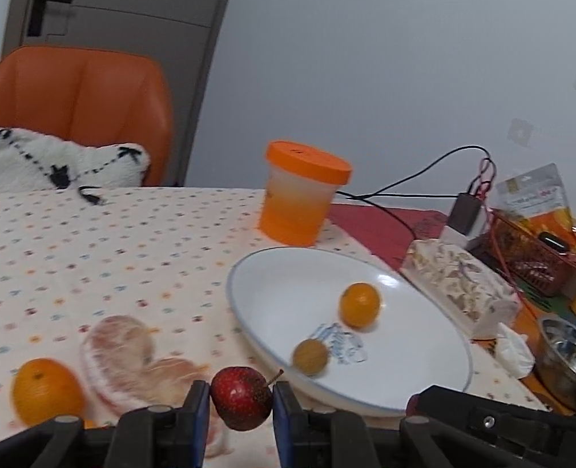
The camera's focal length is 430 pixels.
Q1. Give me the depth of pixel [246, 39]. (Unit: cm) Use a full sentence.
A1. The scene depth at pixel [246, 39] is 159.5cm.

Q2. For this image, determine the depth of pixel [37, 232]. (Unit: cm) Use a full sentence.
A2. Pixel [37, 232] has a depth from the camera of 37.1cm.

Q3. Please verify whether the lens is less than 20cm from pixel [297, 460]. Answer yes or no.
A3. yes

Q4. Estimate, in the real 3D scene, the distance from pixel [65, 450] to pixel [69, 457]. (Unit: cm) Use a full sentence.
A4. Pixel [65, 450] and pixel [69, 457] sit about 0.2cm from each other.

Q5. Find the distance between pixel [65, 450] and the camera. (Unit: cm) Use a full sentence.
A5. Along the camera's viewing axis, pixel [65, 450] is 7.1cm out.

